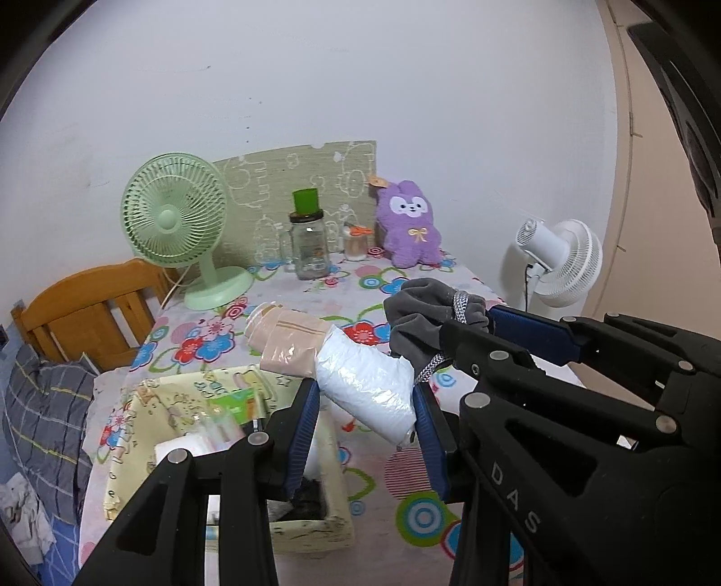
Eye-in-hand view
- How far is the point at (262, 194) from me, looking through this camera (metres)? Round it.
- About 0.59 metres.
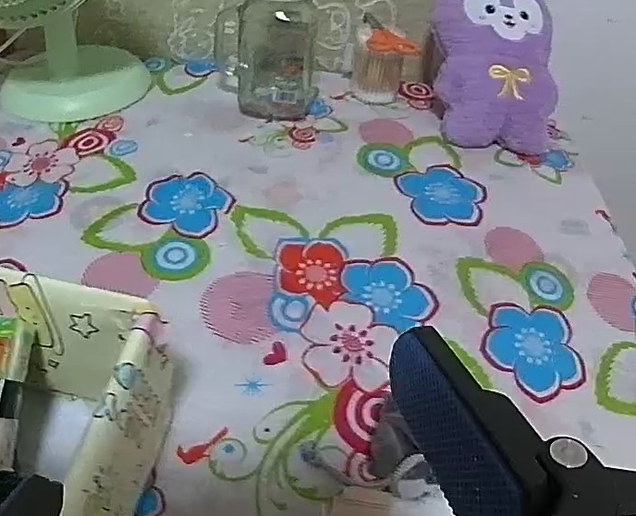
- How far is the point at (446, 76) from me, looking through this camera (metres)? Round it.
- About 0.56 metres.
